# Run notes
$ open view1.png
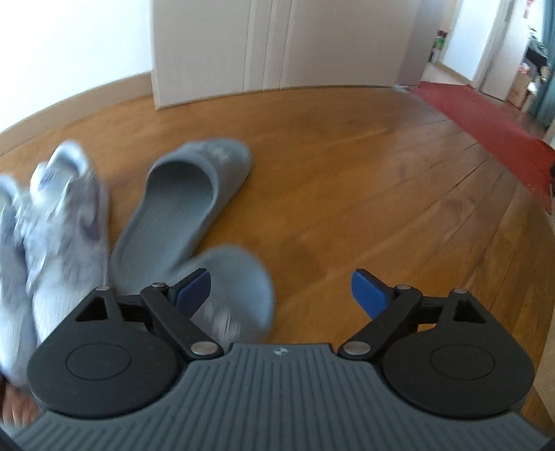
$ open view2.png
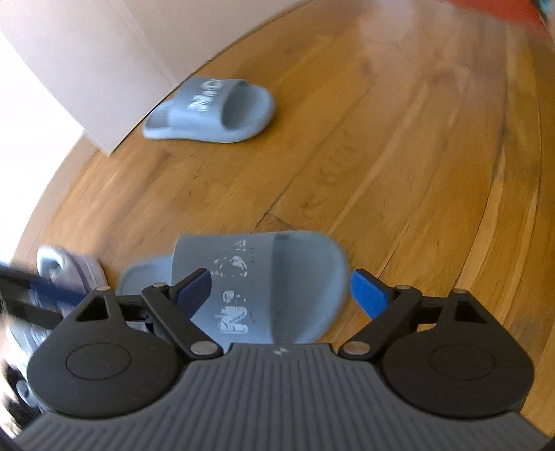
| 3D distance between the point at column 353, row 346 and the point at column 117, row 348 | 2.4 inches |
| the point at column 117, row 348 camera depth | 1.9 inches |
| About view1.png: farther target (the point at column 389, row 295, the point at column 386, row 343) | the point at column 389, row 295 |
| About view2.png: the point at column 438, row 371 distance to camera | 1.7 inches |
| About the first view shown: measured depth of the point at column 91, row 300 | 2.8 inches |
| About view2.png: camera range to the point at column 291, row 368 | 2.0 inches |
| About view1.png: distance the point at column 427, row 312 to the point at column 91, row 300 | 4.8 inches |
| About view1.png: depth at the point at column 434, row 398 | 1.4 inches |
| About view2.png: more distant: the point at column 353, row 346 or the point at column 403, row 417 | the point at column 353, row 346 |
